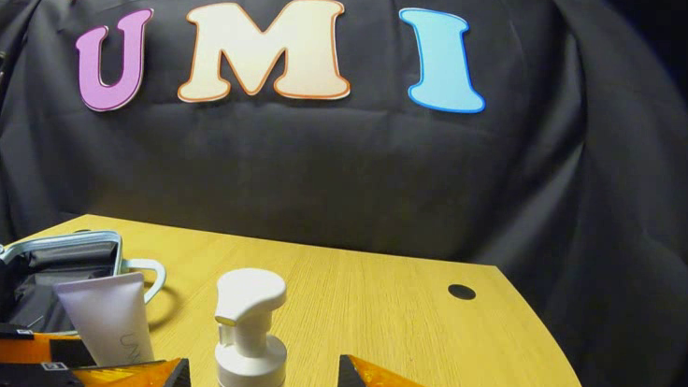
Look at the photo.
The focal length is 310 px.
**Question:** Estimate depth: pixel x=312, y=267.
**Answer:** 537 millimetres, roughly.

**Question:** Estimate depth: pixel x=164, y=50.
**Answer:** 554 millimetres, roughly.

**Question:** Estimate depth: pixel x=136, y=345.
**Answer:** 144 millimetres, roughly.

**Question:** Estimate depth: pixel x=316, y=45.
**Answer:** 578 millimetres, roughly.

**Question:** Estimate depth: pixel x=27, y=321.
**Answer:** 192 millimetres, roughly.

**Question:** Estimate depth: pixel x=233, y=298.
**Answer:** 128 millimetres, roughly.

